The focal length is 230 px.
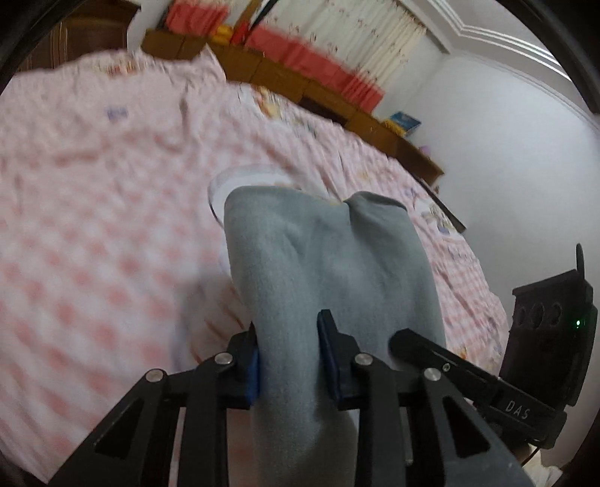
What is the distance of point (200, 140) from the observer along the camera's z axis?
343mm

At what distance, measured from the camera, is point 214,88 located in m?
0.596

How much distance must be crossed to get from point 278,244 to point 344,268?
45 mm

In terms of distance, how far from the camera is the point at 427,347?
12.3 centimetres

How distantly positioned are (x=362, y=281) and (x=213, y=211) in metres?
0.205

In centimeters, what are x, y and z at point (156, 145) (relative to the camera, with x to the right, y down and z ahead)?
(-21.6, -18.0, 29.4)

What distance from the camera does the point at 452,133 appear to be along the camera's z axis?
177.0 cm

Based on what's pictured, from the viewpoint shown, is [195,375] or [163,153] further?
[163,153]

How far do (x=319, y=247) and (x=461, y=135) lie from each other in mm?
2674

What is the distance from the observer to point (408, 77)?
2.011 m

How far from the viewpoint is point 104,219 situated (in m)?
0.178

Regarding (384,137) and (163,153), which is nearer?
(163,153)

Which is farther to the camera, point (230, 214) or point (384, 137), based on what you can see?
point (384, 137)

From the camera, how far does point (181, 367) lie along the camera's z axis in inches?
5.25

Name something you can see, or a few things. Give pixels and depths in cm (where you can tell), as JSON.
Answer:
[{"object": "pink checked sheet", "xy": [94, 206]}, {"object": "grey pants", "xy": [330, 262], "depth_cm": 13.8}]

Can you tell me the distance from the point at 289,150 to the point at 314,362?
466 millimetres

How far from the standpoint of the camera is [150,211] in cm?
22.7

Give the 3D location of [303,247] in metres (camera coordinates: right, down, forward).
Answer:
(0.008, -0.005, 0.135)
